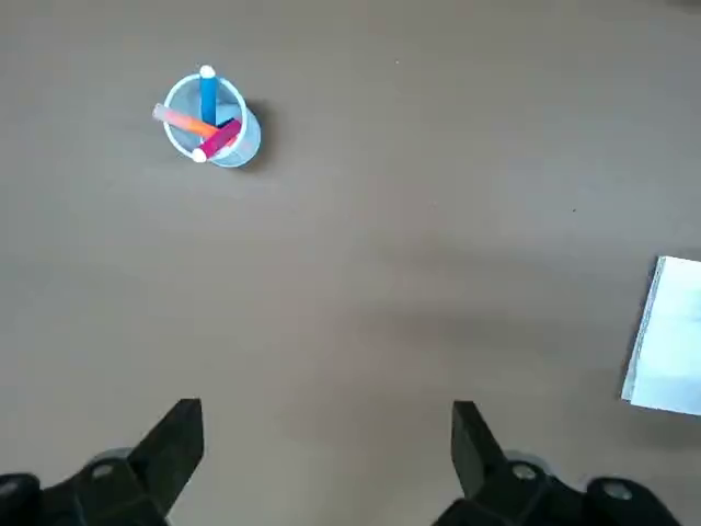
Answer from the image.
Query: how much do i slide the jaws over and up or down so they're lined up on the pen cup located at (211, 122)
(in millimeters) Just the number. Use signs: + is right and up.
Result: (-162, +178)
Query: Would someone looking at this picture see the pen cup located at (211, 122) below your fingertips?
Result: no
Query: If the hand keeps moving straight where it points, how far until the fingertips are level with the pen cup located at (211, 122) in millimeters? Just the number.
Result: 361
